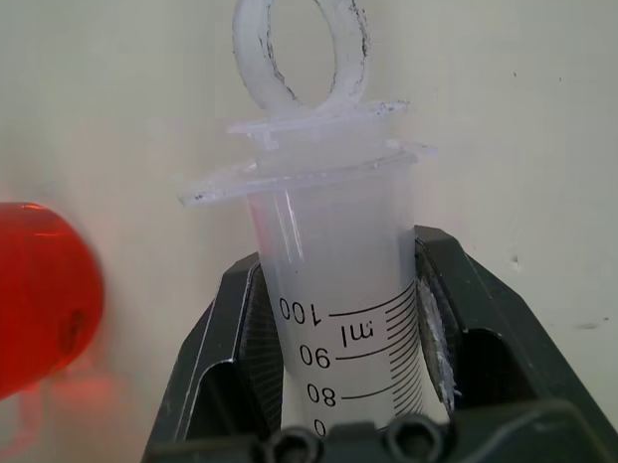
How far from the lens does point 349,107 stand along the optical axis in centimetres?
7.1

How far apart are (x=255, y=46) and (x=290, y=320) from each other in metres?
0.051

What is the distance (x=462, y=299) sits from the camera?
65 millimetres

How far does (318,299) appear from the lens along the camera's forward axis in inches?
2.92

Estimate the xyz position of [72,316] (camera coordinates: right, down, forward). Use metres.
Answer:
(-0.098, 0.035, 0.161)

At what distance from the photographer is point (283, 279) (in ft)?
0.250

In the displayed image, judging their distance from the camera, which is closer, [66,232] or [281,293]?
[281,293]

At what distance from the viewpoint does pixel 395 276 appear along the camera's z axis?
0.076 m

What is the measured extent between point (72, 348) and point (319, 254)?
5.81 inches

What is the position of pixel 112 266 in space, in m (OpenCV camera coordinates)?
(-0.082, 0.015, 0.164)

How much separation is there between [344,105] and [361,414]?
0.199 ft

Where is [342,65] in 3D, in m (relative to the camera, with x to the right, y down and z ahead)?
(0.006, -0.030, 0.071)

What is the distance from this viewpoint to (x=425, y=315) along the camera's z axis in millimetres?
79

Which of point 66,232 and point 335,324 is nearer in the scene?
point 335,324

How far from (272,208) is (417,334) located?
0.041m

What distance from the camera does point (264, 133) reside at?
0.070m

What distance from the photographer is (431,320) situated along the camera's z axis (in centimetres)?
7.5

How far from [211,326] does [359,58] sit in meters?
0.054

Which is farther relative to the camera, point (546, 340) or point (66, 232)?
point (66, 232)

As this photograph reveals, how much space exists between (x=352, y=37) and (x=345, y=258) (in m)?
0.039

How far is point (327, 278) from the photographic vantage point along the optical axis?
7.3 cm
